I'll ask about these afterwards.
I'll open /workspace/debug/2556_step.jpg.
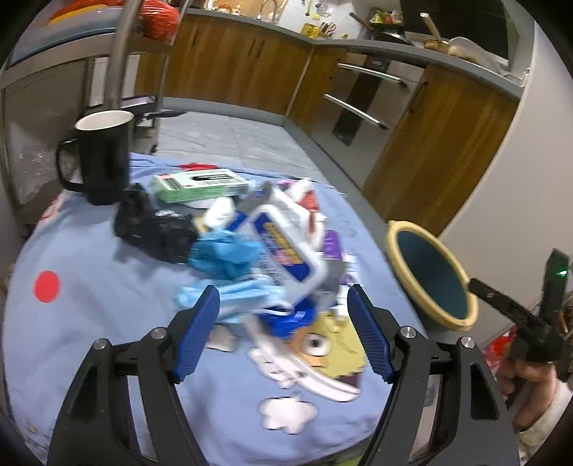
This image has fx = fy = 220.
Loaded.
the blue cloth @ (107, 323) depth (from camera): 13.7 centimeters.
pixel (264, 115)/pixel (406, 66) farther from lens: Pixel (264, 115).
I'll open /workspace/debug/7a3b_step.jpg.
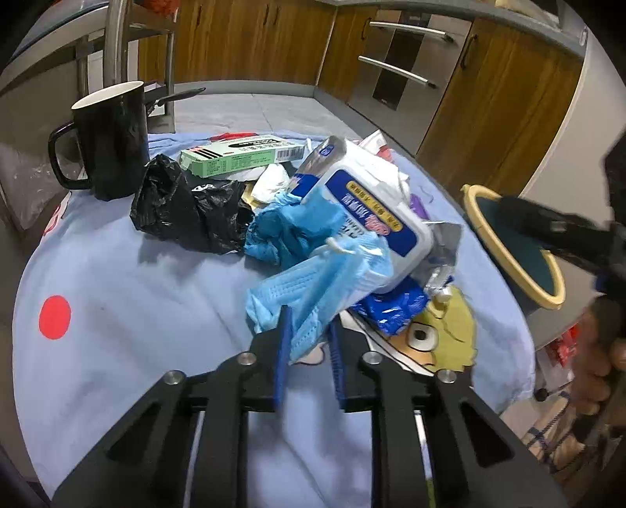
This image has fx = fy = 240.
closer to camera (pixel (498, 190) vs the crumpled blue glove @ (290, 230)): The crumpled blue glove @ (290, 230).
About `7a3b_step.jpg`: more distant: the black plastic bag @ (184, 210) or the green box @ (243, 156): The green box.
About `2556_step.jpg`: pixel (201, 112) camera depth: 135.4 centimeters.
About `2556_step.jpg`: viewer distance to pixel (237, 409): 13.0 centimeters.
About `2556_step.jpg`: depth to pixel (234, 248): 18.0 centimeters.
